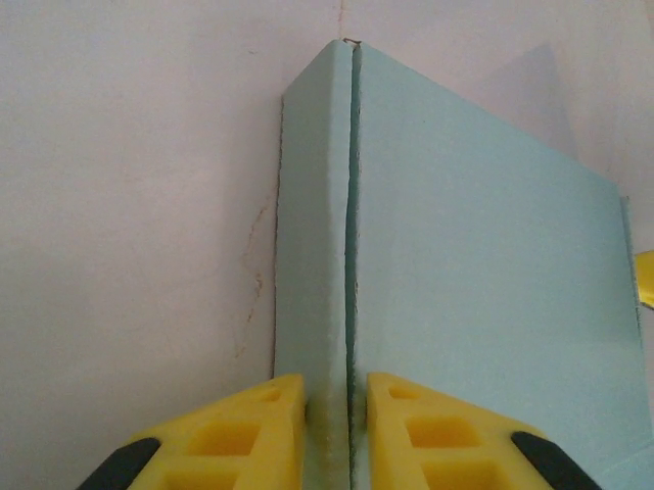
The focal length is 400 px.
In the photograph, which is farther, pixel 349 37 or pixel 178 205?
pixel 349 37

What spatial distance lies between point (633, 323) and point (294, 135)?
8.04 inches

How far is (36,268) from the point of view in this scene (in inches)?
3.25

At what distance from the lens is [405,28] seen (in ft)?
0.557

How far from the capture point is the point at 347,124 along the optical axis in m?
0.100

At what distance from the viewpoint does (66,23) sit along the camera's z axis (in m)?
0.092

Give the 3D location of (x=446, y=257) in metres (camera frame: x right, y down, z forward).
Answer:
(0.034, 0.004, 0.117)

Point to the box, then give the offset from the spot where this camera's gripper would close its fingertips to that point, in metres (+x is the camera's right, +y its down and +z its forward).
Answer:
[470,287], offset (0.042, -0.022, 0.029)

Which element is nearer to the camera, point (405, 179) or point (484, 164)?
point (405, 179)

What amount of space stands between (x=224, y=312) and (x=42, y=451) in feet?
0.152

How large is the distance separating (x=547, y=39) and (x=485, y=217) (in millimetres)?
204

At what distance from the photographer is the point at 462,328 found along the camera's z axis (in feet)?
0.386

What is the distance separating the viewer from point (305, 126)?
109 mm

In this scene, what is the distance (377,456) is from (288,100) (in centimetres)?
9.6

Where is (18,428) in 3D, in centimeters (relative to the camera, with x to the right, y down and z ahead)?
(-6.0, 3.6, 7.8)

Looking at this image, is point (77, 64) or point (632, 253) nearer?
point (77, 64)

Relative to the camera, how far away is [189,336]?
0.100 m

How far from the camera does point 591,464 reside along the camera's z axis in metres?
0.155
